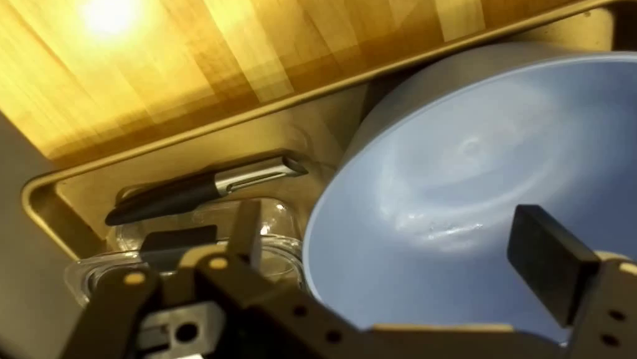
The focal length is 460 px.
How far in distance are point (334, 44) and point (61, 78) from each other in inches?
7.87

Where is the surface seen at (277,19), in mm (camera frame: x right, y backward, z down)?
(-27, -301, -107)

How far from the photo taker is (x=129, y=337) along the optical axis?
0.087 metres

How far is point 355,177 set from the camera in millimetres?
350

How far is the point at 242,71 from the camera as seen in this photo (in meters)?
0.326

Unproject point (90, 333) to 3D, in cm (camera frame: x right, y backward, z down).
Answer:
(-4.4, -8.7, 2.9)

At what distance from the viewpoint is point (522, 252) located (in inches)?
6.12

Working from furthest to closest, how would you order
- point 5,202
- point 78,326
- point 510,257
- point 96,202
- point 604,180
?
point 5,202, point 96,202, point 604,180, point 510,257, point 78,326

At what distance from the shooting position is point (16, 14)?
0.970 ft

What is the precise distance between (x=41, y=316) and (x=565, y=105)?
2.673 m

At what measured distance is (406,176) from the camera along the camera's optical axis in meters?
0.380

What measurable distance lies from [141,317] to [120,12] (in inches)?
10.40

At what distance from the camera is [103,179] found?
1.255 feet

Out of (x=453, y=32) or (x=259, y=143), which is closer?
(x=453, y=32)

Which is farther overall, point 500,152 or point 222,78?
point 500,152

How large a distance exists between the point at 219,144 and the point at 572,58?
25.1cm

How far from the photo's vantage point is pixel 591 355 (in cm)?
8.2
